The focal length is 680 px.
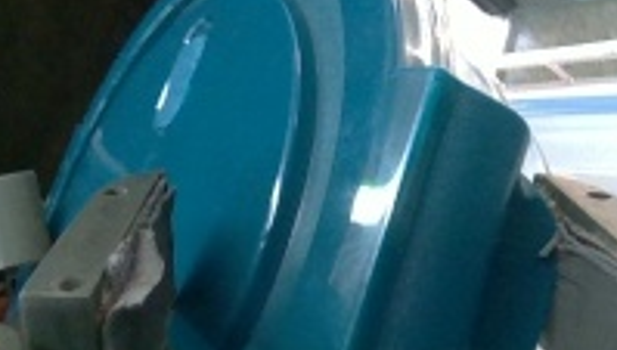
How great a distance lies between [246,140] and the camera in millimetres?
110

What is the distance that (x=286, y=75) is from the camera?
0.338ft

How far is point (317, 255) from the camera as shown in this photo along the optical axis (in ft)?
0.273

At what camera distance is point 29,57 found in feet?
3.639

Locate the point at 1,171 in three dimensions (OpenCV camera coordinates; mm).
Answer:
(-505, -5, 1095)

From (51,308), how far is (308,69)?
0.051 metres

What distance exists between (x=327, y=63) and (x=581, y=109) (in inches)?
17.05

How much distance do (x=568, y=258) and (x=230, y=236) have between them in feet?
0.153

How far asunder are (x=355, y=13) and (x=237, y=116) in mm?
34

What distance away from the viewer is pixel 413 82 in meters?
0.079

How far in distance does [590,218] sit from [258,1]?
79 millimetres

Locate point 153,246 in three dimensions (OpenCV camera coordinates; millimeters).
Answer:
(-20, 9, 85)

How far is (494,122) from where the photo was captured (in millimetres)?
79

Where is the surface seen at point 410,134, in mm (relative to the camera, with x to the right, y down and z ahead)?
(11, -5, 76)

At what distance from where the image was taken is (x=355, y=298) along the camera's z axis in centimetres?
7.5

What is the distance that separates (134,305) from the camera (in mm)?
73

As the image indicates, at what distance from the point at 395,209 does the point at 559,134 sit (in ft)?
1.472

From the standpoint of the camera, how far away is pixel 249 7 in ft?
0.461
